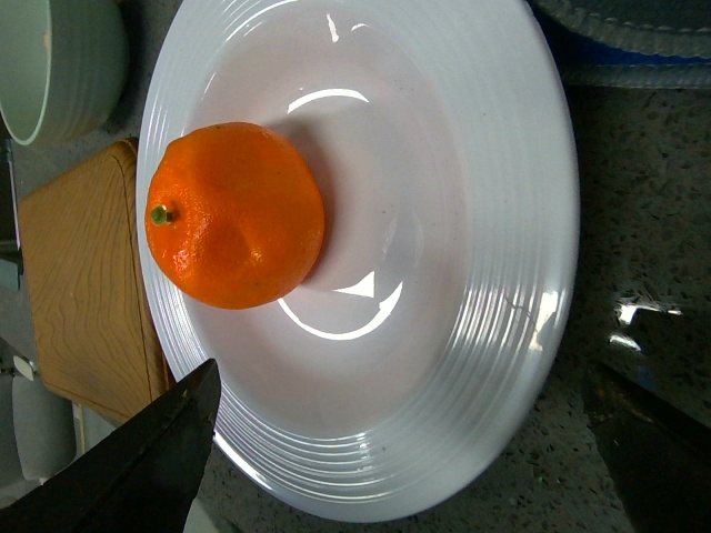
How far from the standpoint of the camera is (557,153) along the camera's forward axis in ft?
0.33

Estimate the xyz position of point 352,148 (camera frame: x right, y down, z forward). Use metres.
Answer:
(-0.001, -0.048, 0.173)

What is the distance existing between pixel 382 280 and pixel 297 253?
0.113 ft

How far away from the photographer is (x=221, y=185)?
15.1cm

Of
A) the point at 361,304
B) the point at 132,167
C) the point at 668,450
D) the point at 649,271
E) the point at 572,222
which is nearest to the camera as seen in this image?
the point at 668,450

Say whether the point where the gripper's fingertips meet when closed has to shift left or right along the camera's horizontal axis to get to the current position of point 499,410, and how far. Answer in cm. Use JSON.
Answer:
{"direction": "right", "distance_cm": 2.9}

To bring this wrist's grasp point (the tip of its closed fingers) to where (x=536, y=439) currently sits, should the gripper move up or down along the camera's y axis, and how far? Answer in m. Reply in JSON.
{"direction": "down", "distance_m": 0.033}

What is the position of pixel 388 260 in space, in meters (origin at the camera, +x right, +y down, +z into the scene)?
(0.012, -0.004, 0.169)

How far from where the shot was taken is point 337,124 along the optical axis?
175 mm

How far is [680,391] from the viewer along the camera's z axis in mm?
120

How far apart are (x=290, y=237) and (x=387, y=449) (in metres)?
0.08

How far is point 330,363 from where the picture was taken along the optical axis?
0.19 m

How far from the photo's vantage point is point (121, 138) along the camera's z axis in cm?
33.1

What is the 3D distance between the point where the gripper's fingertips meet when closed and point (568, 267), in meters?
0.05

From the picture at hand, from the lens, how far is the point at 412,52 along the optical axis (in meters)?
0.13

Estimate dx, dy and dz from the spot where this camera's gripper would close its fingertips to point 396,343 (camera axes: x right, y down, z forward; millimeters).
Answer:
(7, 4, 64)

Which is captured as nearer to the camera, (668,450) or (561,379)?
(668,450)

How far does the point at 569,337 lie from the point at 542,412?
0.090 ft

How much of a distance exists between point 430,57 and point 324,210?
0.266 ft

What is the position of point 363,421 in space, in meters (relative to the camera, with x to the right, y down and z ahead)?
(0.003, 0.054, 0.158)

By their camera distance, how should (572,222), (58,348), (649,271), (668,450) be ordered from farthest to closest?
(58,348), (649,271), (572,222), (668,450)

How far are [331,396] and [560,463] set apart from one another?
85 millimetres

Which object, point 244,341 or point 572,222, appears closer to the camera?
point 572,222

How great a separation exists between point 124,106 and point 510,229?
31.3 centimetres

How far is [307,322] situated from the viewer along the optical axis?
0.657 ft

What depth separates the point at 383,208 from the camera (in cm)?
16.8

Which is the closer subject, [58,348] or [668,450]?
[668,450]
